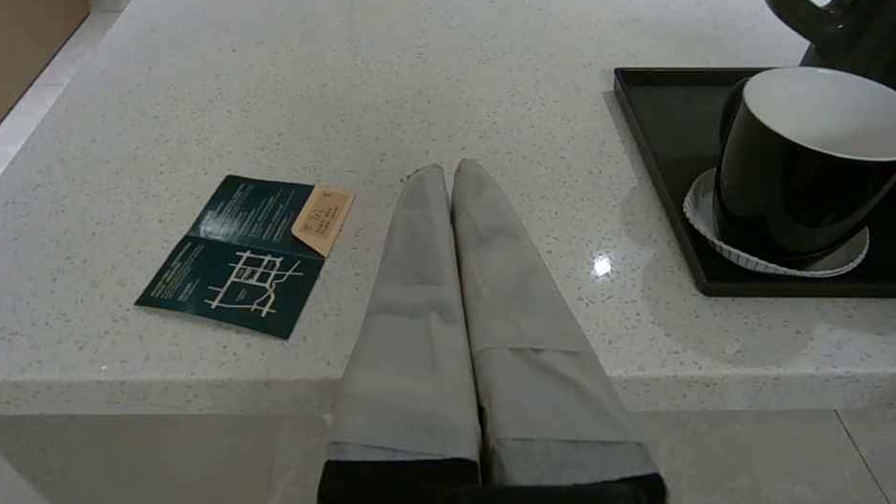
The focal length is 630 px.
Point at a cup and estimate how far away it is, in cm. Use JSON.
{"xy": [823, 132], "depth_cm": 33.8}
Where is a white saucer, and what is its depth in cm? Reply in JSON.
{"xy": [848, 254], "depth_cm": 36.1}
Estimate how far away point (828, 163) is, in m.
0.304
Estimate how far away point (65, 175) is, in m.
0.451
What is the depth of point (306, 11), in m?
0.653
